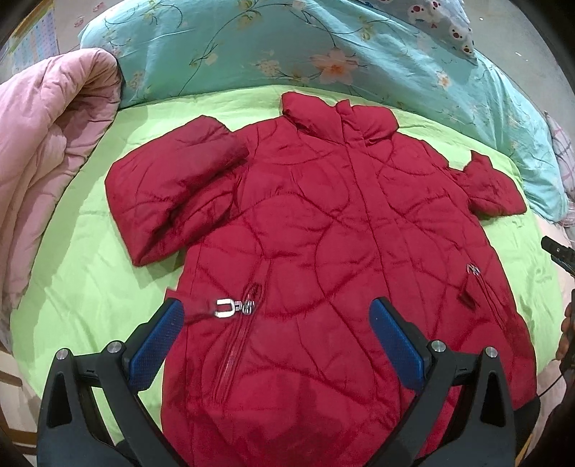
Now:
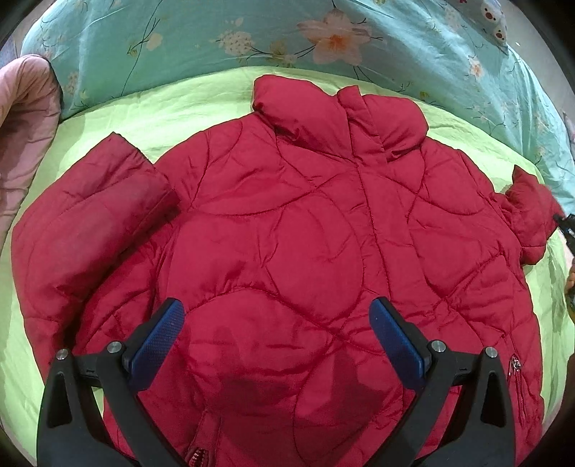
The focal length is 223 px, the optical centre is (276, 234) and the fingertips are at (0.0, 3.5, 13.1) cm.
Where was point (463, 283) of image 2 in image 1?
[415, 208]
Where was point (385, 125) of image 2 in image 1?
[365, 123]
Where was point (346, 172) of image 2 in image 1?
[339, 150]
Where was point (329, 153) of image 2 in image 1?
[329, 140]
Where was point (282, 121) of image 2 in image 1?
[301, 120]
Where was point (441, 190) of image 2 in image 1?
[402, 161]
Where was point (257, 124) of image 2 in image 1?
[285, 122]
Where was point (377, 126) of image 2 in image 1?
[360, 124]
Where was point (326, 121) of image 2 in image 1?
[328, 121]
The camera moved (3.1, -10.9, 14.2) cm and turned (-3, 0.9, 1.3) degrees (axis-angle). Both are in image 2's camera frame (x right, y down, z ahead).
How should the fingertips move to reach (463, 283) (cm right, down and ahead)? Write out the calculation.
Same point in image 1: (415, 208)
Lens distortion: too large to triangulate
Depth ≈ 15.5 cm
Right of the camera ≈ 18.1 cm
Down from the camera ≈ 4.7 cm
From the fingertips = (right, down, depth) − fingertips = (18.1, 4.7, 15.5) − (0.0, 3.5, 13.1) = (18.1, 1.2, 2.4) cm
Would the fingertips close on that exact spot? no
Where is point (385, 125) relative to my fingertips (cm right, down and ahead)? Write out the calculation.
Same point in image 1: (365, 123)
Lens distortion: too large to triangulate
Depth ≈ 23.6 cm
Right of the camera ≈ 14.0 cm
Down from the camera ≈ -14.1 cm
From the fingertips = (right, down, depth) − fingertips = (14.0, -14.1, 23.6) − (0.0, 3.5, 13.1) = (14.0, -17.6, 10.5) cm
Would the fingertips close on that exact spot? no
